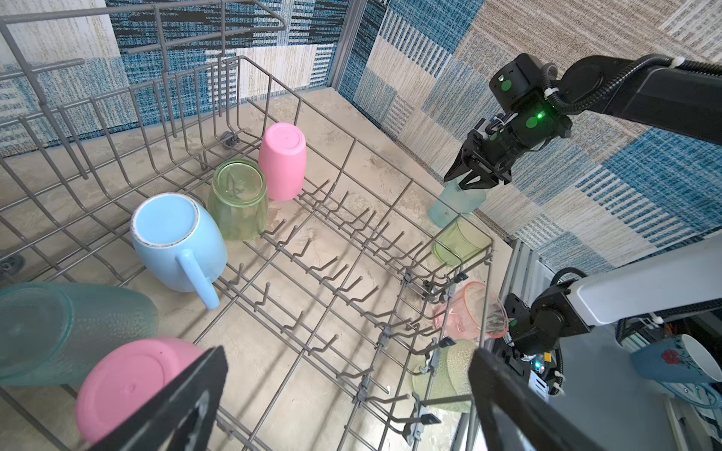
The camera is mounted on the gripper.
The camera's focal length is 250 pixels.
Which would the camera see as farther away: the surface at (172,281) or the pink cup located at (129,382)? surface at (172,281)
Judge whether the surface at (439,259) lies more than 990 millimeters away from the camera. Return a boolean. false
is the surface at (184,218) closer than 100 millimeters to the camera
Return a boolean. false
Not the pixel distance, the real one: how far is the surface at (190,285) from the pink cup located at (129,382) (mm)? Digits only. 114
